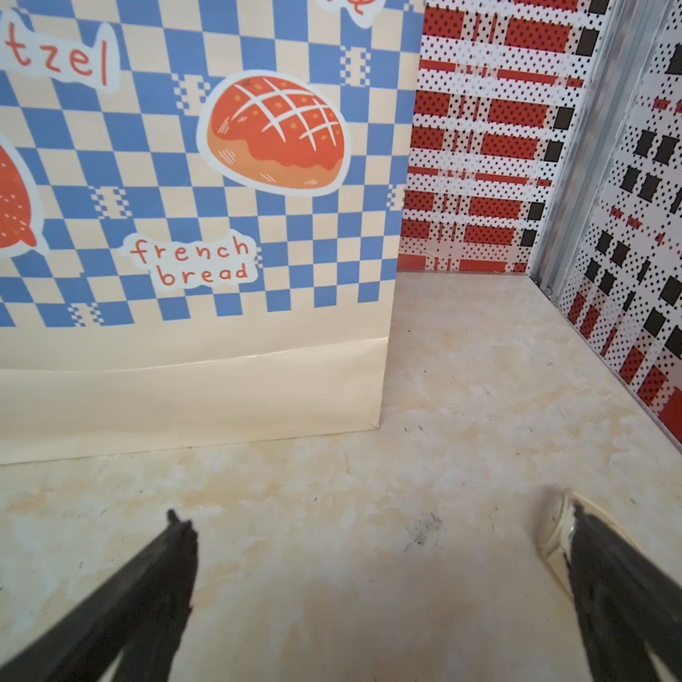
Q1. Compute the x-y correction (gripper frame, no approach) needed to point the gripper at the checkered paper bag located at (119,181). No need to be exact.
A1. left: 0.10 m, up: 0.07 m

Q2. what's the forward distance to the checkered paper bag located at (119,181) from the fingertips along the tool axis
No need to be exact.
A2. 0.09 m

